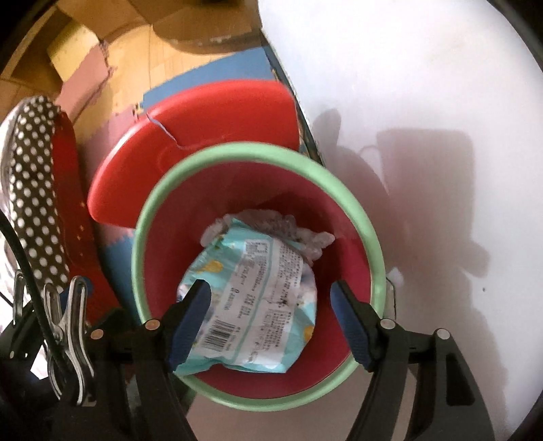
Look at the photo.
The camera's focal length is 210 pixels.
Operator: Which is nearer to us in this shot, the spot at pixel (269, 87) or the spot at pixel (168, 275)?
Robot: spot at pixel (269, 87)
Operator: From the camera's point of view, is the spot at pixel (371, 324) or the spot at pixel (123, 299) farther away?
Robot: spot at pixel (123, 299)
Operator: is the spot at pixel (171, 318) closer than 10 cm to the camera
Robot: yes
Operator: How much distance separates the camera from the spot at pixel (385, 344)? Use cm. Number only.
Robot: 6.4
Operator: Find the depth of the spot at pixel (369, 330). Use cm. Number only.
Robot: 7.3
